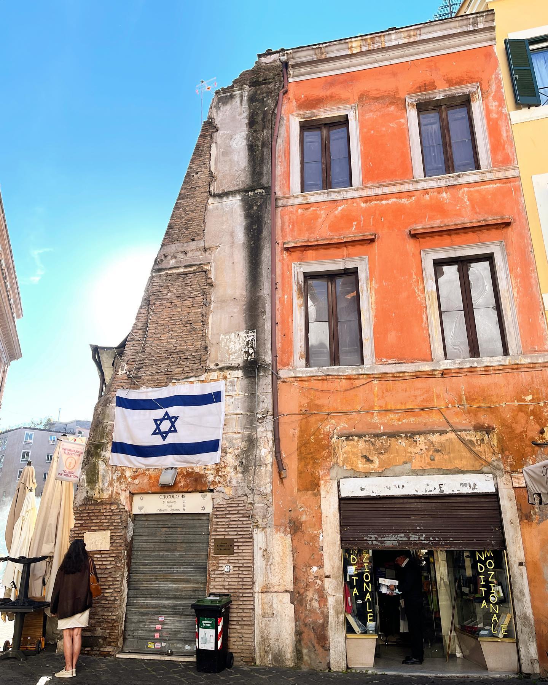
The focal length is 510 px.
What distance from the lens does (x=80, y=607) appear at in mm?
6836

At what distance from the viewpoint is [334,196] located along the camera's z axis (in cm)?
935

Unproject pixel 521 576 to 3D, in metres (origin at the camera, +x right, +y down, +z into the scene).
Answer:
(3.36, 3.17, 6.96)

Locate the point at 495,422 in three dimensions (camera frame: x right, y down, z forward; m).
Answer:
(3.30, 1.19, 7.66)

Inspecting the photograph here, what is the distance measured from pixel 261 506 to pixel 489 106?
8.04 meters

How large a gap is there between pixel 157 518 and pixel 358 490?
3.31 metres

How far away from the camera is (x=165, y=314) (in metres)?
9.55

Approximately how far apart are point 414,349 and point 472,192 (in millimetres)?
2989

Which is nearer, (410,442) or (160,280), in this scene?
(410,442)

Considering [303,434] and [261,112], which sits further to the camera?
[261,112]

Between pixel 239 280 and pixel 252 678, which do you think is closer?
pixel 252 678

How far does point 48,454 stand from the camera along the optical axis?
172 feet

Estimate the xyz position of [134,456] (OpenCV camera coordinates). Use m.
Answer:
(-2.36, 1.94, 8.71)

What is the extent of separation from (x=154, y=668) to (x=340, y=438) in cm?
414

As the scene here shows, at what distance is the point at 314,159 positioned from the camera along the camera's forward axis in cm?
1005

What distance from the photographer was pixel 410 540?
7.38 meters

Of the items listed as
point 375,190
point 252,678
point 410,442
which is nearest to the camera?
point 252,678

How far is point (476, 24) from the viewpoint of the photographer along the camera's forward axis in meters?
9.70

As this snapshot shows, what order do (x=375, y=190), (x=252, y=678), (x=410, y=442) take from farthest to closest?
(x=375, y=190), (x=410, y=442), (x=252, y=678)

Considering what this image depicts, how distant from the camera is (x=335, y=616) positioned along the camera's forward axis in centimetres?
730

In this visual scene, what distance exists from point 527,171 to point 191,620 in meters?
9.07

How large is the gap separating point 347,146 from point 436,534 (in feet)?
23.3

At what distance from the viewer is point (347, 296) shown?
9008 millimetres
